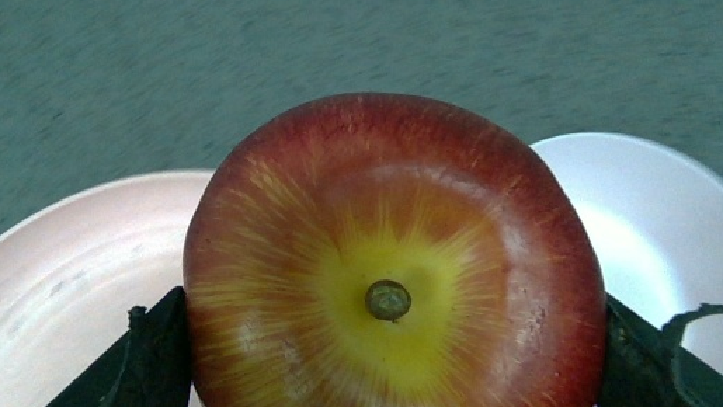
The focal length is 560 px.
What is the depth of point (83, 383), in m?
0.074
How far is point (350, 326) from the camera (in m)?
0.089
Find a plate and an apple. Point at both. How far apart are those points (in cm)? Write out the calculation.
Plate: at (675, 235), depth ≈ 23.7 cm
Apple: at (395, 291), depth ≈ 9.0 cm
Difference across the image ≈ 13.6 cm
Depth difference = 23.7 - 9.0 = 14.7 cm
Total distance = sqrt(difference across the image^2 + depth difference^2) = sqrt(13.6^2 + 14.7^2) = 20.0 cm
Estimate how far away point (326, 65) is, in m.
0.299
